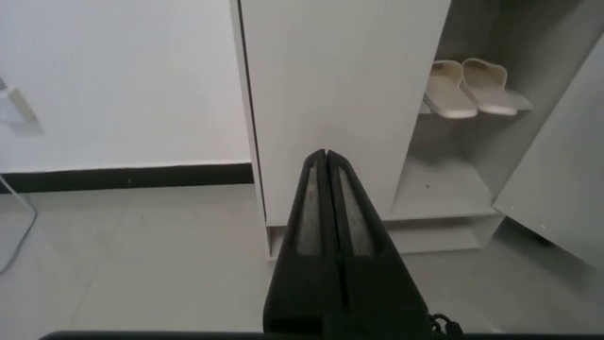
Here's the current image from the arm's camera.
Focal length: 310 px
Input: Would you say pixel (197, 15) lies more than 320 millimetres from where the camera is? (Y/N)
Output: Y
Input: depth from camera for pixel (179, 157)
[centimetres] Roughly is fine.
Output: Approximately 79 centimetres.
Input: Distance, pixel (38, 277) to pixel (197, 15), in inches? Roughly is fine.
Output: It comes to 25 inches.
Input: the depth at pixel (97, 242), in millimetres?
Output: The depth is 725 millimetres.
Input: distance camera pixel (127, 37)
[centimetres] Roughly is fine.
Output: Roughly 60 centimetres.
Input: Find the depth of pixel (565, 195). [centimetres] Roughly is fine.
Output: Its depth is about 50 centimetres.
